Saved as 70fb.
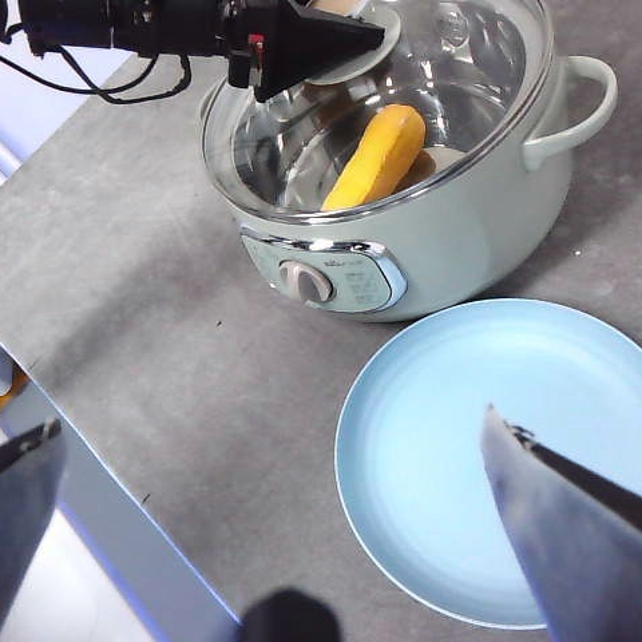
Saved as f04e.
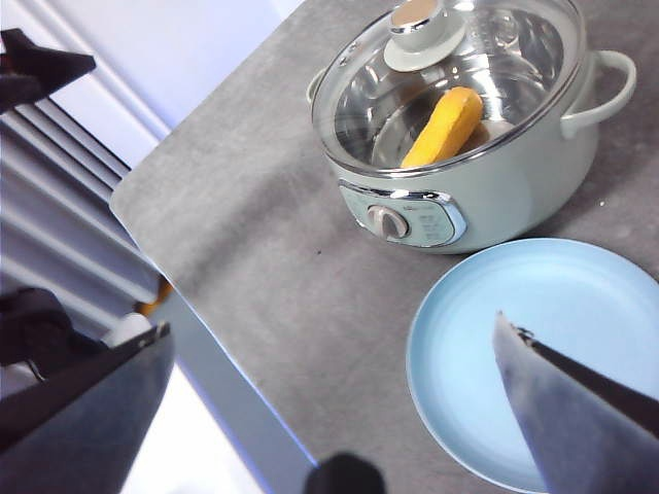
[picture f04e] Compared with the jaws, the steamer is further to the right in the image.
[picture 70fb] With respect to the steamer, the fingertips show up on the left side of the frame.
